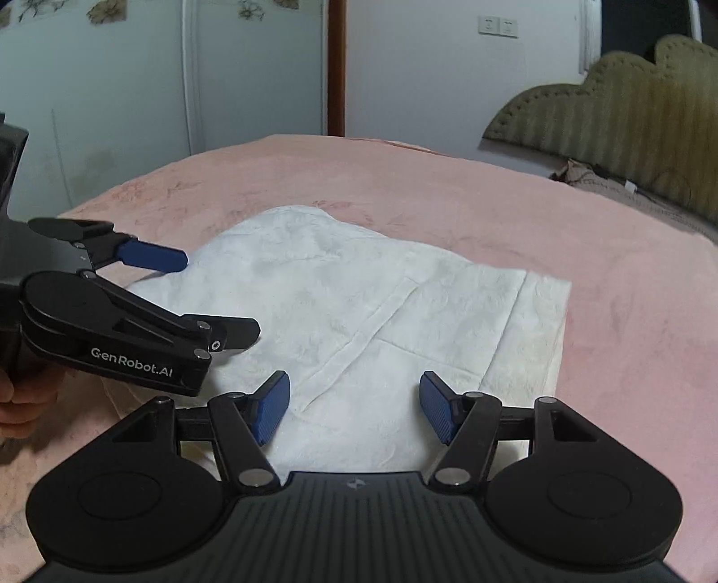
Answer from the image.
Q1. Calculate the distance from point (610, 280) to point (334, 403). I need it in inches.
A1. 13.1 inches

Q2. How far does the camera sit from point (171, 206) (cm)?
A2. 44.7 centimetres

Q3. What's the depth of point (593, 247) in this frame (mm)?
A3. 368 millimetres

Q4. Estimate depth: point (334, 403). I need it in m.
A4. 0.155 metres

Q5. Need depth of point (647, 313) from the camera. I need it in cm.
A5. 24.5 centimetres

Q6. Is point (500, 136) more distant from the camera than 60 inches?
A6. no

